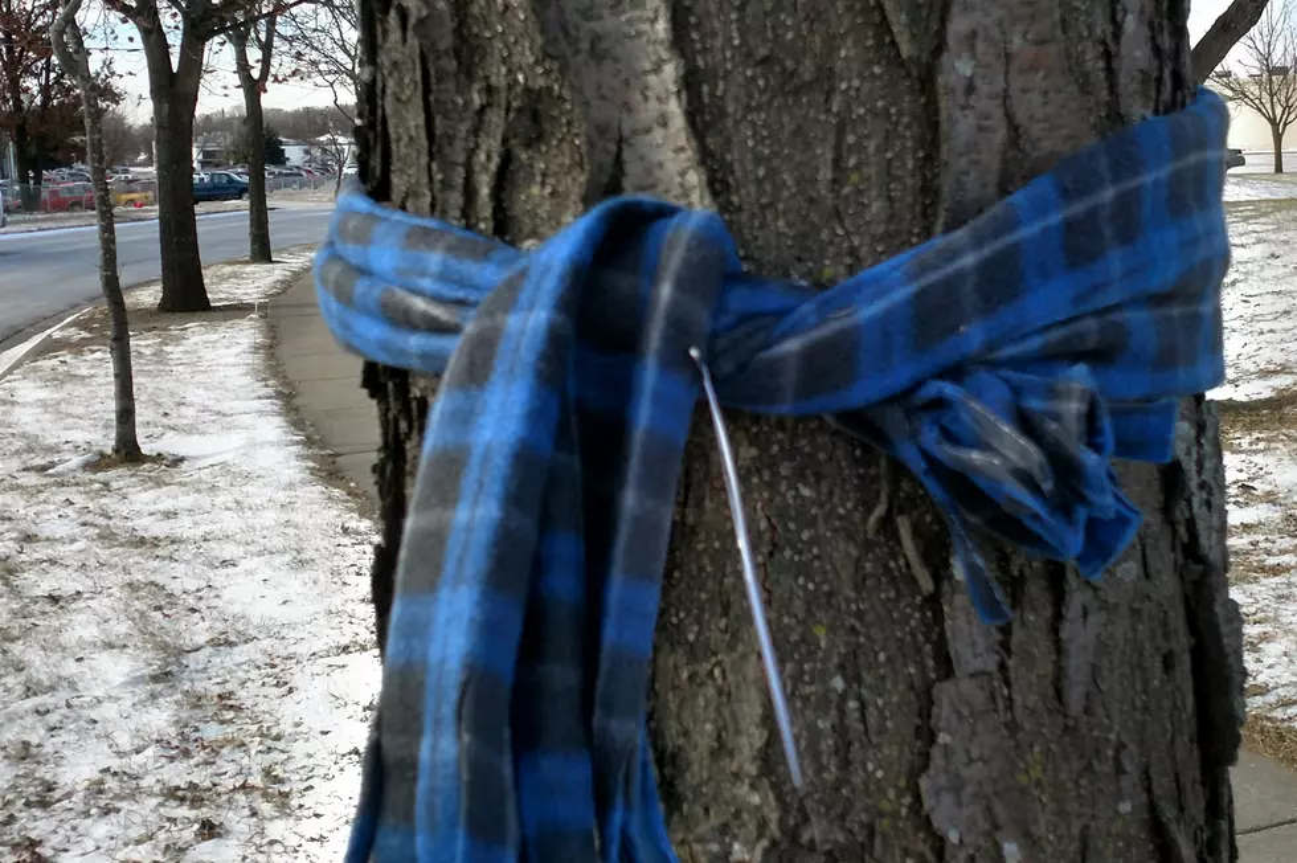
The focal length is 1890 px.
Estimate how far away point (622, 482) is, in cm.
80.2
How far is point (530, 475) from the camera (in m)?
0.798
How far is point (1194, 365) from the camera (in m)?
0.811
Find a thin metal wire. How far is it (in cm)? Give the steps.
Position in the image: (749, 575)
Edges: (694, 348), (797, 785)
Span in pixels = √((797 - 694)² + (785 - 348)²) = 449 px
Physical span ≈ 19.0 cm
Depth = focal length · physical span / span in pixels = 1890 · 19.0 / 449 = 80.0 cm
